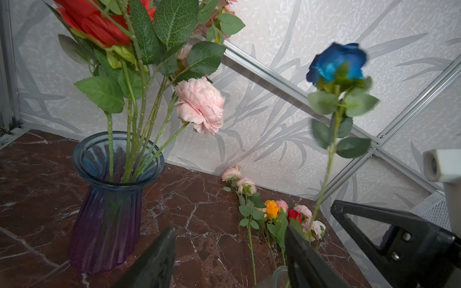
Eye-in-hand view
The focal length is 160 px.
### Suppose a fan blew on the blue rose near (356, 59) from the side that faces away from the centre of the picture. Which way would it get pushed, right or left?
Left

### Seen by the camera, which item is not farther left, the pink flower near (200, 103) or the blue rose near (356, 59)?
The blue rose

